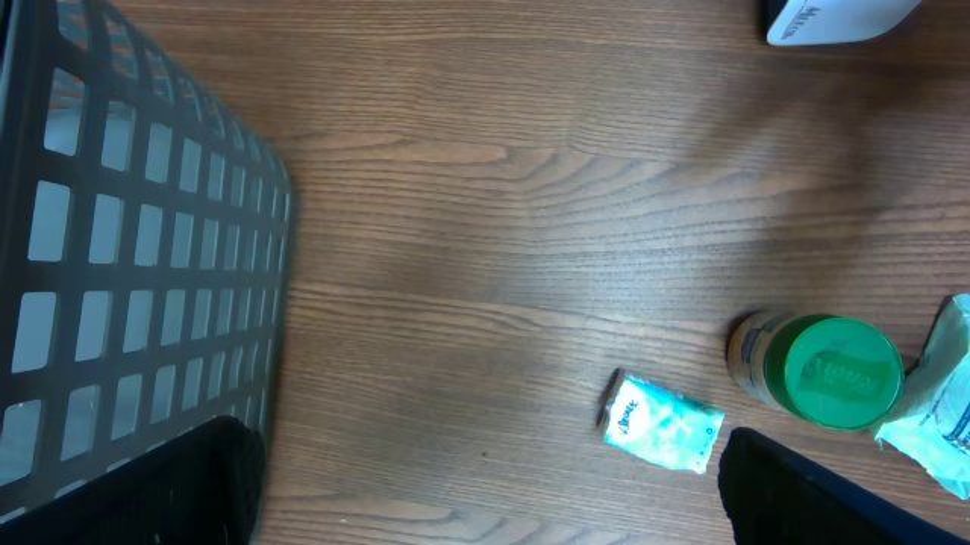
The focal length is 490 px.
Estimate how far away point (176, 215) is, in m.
0.225
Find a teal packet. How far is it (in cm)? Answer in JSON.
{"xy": [661, 426], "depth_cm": 34.3}
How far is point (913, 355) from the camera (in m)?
0.357
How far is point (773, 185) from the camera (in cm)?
36.9
